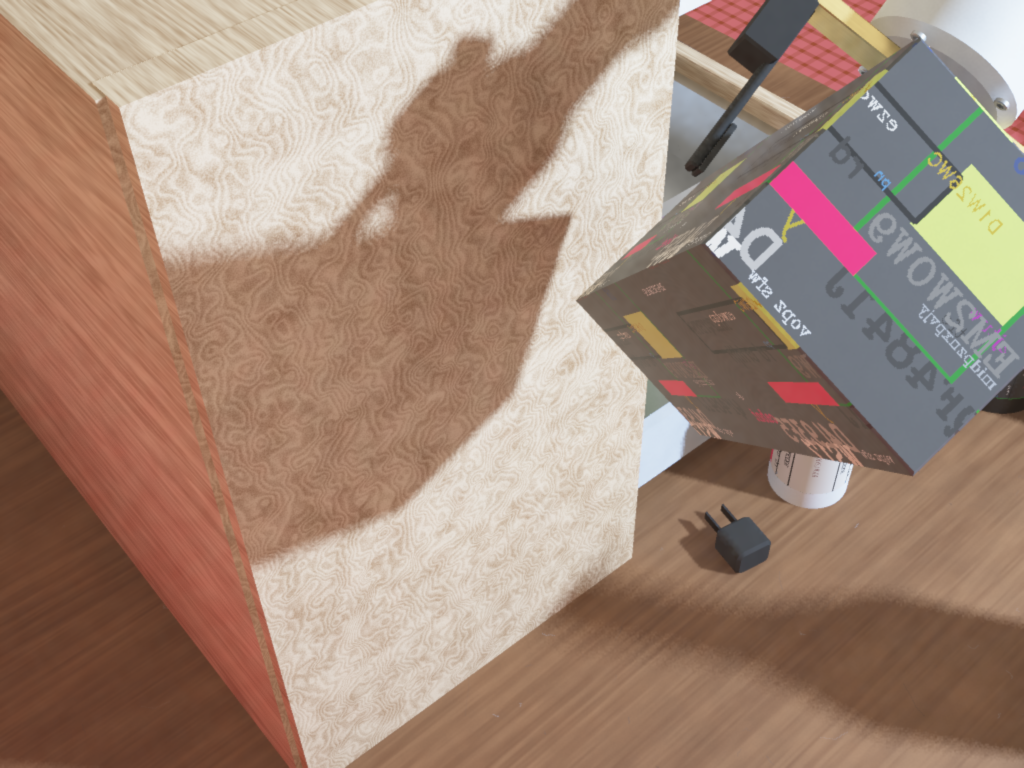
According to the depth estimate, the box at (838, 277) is 299 millimeters from the camera.
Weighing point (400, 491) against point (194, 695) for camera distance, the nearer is point (400, 491).
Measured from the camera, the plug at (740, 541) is 772 millimeters away.
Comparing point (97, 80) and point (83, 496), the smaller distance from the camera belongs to point (97, 80).
